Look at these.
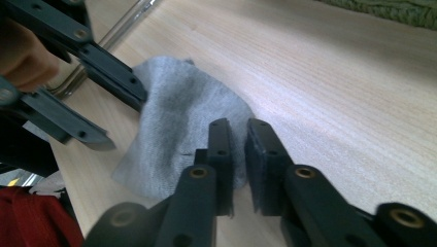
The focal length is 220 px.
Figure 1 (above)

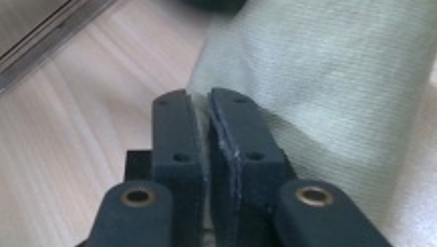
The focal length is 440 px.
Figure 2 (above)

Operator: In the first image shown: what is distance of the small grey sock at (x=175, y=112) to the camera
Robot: 10.8 cm
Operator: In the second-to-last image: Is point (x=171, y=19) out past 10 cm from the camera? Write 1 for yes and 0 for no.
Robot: 1
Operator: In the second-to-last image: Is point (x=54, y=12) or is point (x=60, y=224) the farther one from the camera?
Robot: point (x=60, y=224)
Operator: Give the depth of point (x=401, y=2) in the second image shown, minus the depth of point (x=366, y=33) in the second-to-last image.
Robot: -3.2 cm
